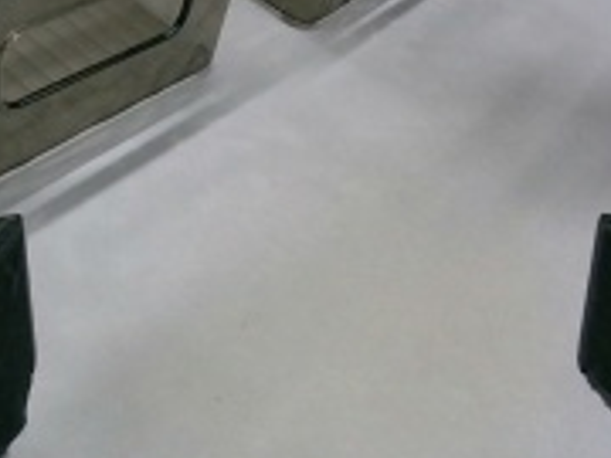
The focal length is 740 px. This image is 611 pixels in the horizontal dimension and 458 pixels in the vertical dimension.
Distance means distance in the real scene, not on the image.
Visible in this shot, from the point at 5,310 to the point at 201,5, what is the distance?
0.667 ft

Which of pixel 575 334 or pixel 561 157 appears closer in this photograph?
pixel 575 334

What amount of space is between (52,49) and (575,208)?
0.754ft

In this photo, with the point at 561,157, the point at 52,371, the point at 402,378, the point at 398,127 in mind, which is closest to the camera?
the point at 52,371

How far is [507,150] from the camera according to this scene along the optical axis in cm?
34.0

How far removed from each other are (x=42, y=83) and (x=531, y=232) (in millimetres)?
203

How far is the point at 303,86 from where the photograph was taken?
32.4cm

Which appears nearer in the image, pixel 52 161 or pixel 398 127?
pixel 52 161

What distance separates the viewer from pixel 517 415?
0.25m

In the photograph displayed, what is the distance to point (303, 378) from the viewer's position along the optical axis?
0.23 m

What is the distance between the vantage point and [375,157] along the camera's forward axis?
1.013 feet

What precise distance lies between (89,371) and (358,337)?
3.46 inches

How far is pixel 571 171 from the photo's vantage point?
345 millimetres

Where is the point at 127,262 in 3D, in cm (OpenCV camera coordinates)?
(-5.8, 1.1, 23.7)

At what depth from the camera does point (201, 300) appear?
237mm

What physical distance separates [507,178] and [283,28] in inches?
4.87

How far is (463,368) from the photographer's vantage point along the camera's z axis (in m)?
0.25

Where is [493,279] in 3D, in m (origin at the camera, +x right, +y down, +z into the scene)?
(0.070, 0.019, 0.284)

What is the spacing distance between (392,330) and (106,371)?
9.7cm

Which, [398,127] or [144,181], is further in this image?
[398,127]

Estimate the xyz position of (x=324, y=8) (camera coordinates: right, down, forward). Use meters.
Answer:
(0.008, -0.106, 0.352)

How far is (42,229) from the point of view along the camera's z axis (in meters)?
0.23

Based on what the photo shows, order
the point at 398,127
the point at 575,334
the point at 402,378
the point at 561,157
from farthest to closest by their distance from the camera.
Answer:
the point at 561,157, the point at 398,127, the point at 575,334, the point at 402,378
